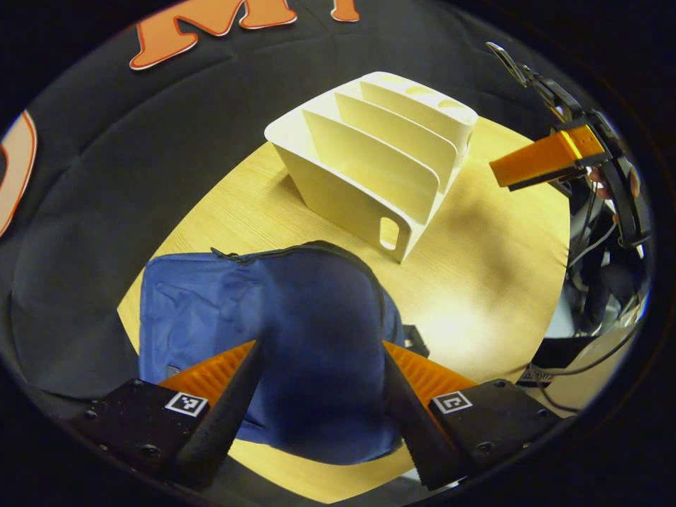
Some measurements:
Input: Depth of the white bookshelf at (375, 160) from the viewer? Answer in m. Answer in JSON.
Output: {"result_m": 0.315}
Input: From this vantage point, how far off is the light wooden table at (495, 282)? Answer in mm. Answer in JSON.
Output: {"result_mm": 323}
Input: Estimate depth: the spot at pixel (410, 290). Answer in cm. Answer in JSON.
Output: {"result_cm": 33.4}
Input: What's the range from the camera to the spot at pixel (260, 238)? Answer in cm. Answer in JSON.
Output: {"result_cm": 40.2}
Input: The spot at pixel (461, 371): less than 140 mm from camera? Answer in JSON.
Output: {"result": false}
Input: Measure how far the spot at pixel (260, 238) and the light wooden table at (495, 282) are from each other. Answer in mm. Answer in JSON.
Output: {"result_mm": 437}
